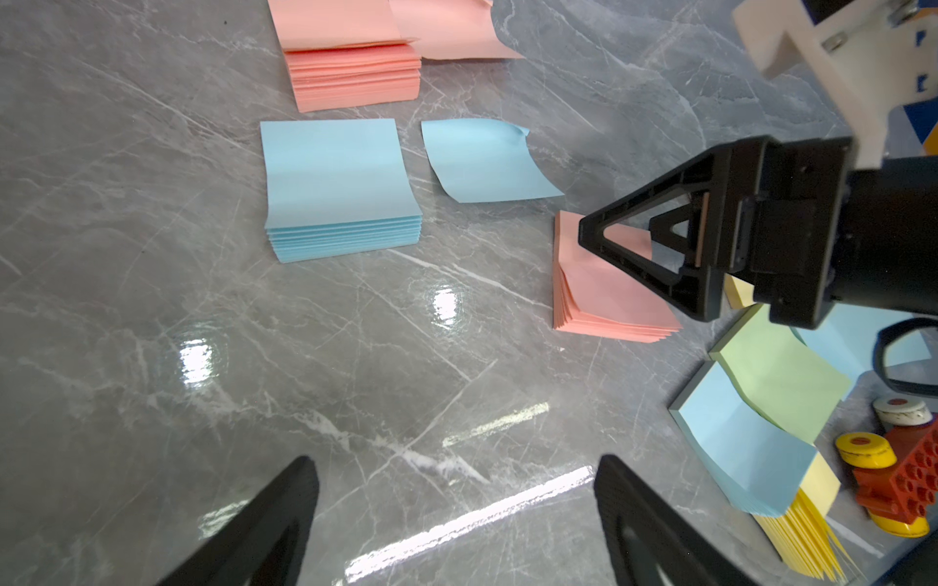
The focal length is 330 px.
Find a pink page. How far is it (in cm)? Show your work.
Location: (310, 23)
Edge pixels: (274, 25), (396, 25)
Span in the image = 396 - 274 = 122 px
Real span ≈ 7.6 cm
Distance = focal length × real span / span in the image = 330 × 7.6 / 122 = 20.6 cm
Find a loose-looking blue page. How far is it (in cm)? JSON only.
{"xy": [842, 340], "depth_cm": 26.7}
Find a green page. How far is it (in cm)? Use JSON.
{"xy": [789, 385], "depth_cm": 24.0}
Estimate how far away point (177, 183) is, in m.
0.173
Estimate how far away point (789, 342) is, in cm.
25.7
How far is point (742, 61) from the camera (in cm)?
33.8
